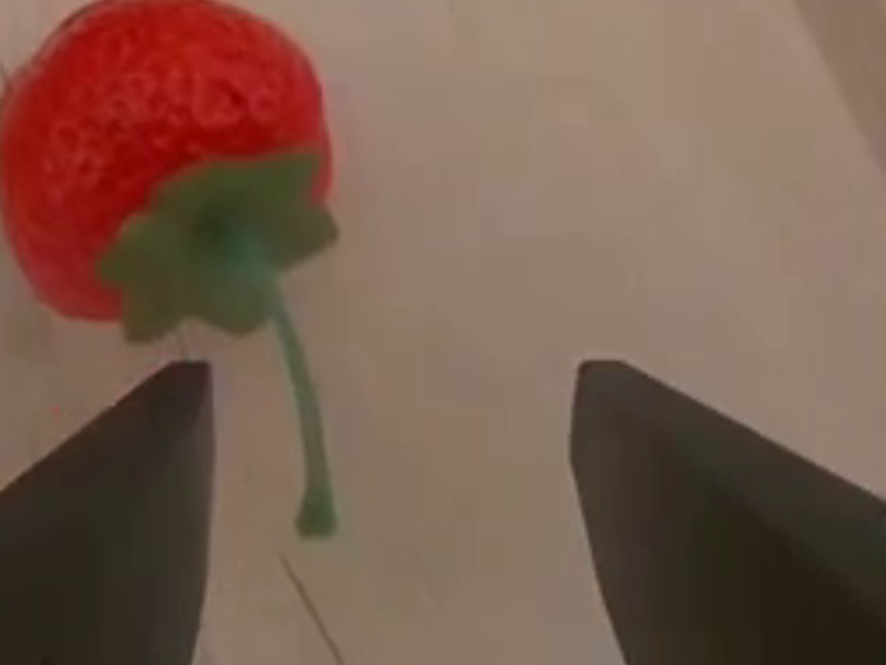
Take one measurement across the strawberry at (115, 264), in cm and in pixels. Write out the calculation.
Actual size ≈ 3.1 cm
Opposite edges: (19, 264), (292, 264)
Apparent size = 292 - 19 = 273 px
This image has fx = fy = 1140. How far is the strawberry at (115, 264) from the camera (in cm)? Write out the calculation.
Depth = focal length × actual size / apparent size = 1140 × 3.1 / 273 = 12.9 cm
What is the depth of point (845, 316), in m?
0.15
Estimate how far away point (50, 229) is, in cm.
12.2
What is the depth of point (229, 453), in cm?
14.9
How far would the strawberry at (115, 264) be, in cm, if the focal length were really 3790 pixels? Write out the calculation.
Depth = focal length × actual size / apparent size = 3790 × 3.1 / 273 = 43.0 cm
